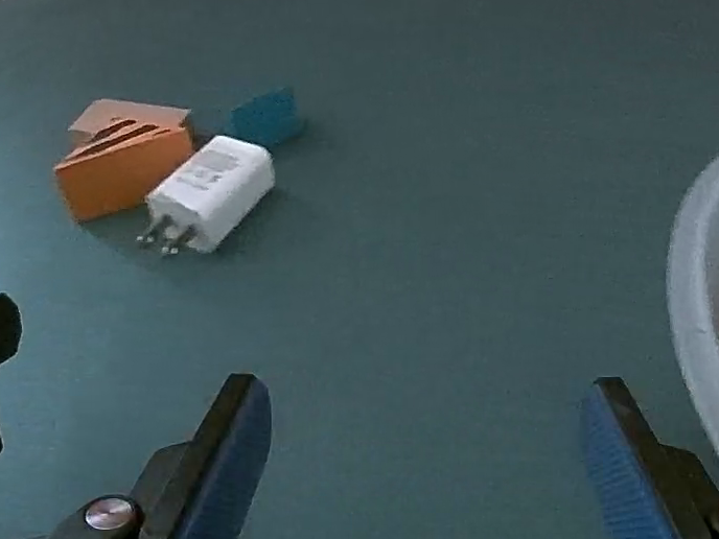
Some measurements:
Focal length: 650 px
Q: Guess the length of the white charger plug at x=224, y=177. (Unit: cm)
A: 5.5 cm
